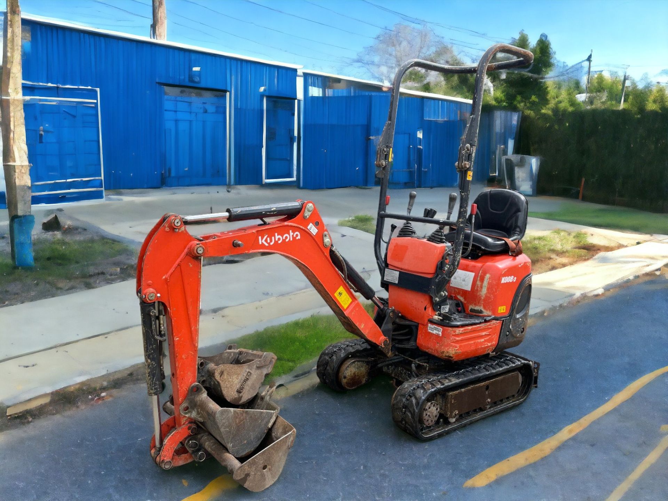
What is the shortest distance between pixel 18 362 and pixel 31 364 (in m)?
0.15

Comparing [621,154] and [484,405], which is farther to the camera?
[621,154]

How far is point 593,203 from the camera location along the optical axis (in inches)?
780

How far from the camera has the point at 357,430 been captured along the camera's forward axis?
4.71 meters

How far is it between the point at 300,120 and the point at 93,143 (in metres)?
6.64

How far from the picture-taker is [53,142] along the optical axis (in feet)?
42.0

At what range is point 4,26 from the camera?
8.77 metres

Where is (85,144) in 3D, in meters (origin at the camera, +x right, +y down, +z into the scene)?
(-5.60, -2.38, 13.45)

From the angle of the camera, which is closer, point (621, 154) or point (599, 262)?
point (599, 262)

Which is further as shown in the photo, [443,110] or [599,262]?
[443,110]

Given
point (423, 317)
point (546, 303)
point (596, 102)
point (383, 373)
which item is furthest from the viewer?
point (596, 102)

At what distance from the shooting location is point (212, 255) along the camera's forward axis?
3648mm

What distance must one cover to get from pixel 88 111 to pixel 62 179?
175cm

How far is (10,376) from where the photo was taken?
5.21m

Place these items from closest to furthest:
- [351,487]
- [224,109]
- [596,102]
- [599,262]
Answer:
[351,487] → [599,262] → [224,109] → [596,102]

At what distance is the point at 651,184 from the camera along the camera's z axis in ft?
60.3

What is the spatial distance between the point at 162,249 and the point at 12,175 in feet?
19.4

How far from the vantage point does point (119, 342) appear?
6070 mm

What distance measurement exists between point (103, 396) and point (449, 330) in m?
2.97

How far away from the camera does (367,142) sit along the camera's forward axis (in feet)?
65.4

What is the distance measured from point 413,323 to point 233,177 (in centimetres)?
1297

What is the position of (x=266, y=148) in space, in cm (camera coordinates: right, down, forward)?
(-200, -302, 1769)

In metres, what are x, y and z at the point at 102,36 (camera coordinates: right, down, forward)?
(-5.33, -4.93, 13.72)
